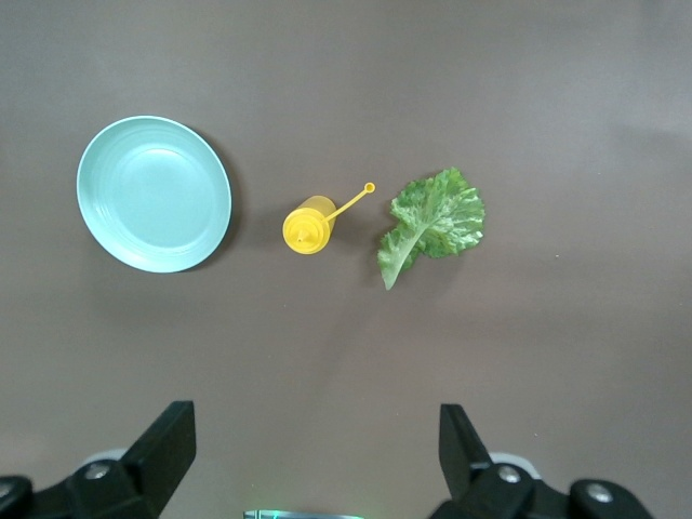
So in this frame, is the gripper off to the right or the left of the yellow squeeze bottle?
Answer:
Right
Are my jaws positioned on the left of the green lettuce leaf?
Answer:
Yes
Down or up in the image: which way moves the gripper toward the yellow squeeze bottle?
Answer:
Up
